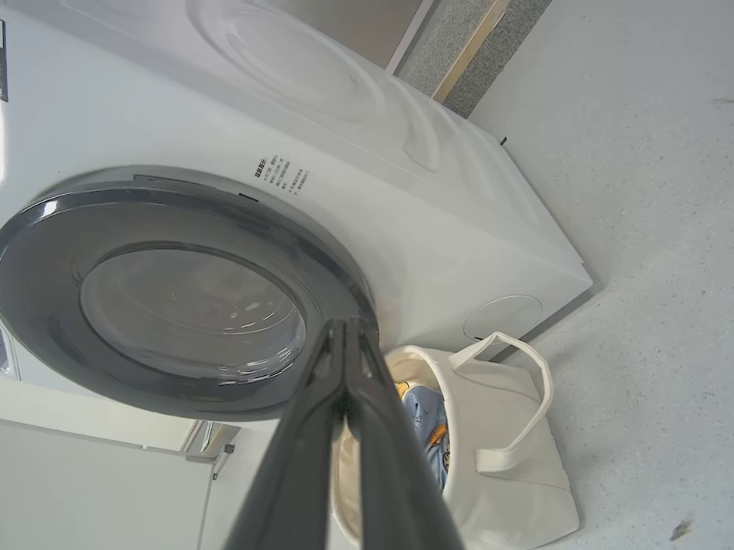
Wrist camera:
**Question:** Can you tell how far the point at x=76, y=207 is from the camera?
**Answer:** 32.4 centimeters.

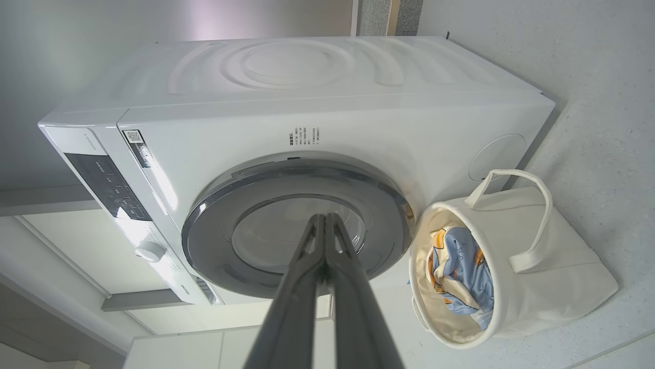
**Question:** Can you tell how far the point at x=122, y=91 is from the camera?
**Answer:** 41.9 centimeters.

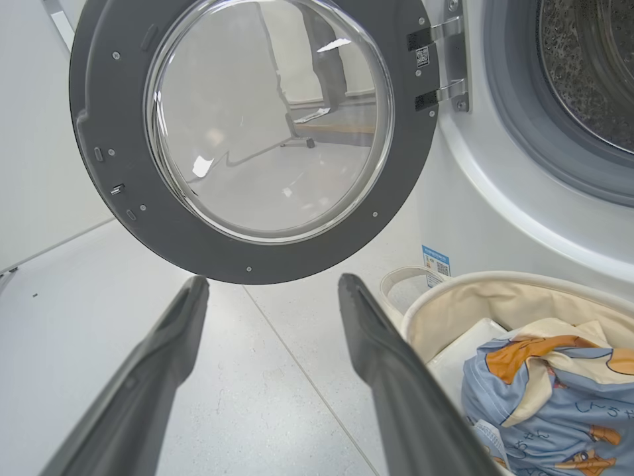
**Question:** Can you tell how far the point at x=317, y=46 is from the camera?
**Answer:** 37.9 centimeters.

